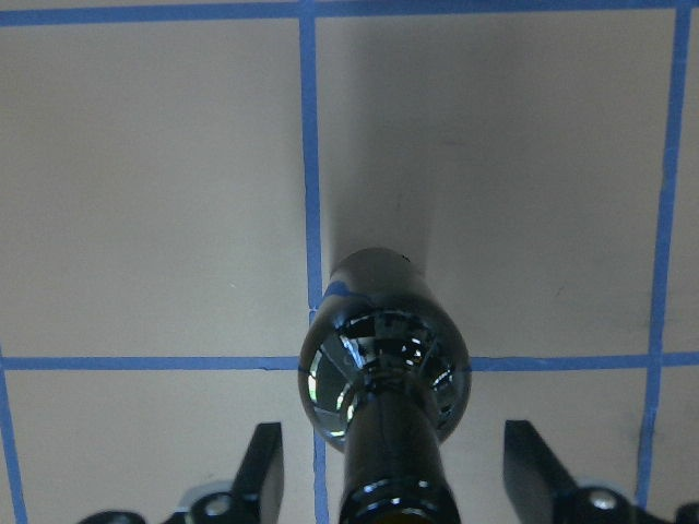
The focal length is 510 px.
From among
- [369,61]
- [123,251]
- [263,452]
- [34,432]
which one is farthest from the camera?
[34,432]

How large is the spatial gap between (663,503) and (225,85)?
44.1cm

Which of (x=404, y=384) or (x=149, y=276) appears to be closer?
(x=404, y=384)

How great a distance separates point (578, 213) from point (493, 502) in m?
0.225

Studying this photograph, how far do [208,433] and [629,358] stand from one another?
31.2 centimetres

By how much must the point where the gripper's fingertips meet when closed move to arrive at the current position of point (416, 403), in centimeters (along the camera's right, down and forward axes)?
(0.8, -1.2, 0.3)

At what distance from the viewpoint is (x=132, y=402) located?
0.374 metres

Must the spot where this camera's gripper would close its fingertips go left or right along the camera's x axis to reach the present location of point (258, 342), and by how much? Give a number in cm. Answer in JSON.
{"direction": "left", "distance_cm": 8.1}

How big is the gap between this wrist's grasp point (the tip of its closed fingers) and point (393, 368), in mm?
28

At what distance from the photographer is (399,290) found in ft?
0.686

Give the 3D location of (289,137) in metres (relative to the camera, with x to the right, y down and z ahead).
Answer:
(-0.043, -0.083, 0.337)

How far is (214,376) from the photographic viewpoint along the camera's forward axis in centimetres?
36.9

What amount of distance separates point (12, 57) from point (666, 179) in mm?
442

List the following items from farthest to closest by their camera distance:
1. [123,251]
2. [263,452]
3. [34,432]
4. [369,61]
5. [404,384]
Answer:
[34,432] → [123,251] → [369,61] → [404,384] → [263,452]

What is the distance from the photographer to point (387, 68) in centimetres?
32.8

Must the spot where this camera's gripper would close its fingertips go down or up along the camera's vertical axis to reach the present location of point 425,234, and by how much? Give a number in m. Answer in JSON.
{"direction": "up", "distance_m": 0.077}

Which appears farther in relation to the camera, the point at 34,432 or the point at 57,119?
the point at 34,432

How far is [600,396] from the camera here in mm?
366

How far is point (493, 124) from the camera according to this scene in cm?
33.3

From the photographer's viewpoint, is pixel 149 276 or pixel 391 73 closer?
pixel 391 73

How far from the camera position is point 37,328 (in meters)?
0.365

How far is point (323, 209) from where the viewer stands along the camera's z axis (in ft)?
1.134

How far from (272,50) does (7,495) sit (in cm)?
39.1

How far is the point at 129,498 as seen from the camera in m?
0.388

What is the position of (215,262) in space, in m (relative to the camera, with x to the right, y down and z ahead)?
(-0.097, 0.001, 0.354)

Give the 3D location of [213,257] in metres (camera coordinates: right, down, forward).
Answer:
(-0.098, -0.003, 0.353)

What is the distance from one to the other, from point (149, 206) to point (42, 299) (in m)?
0.106
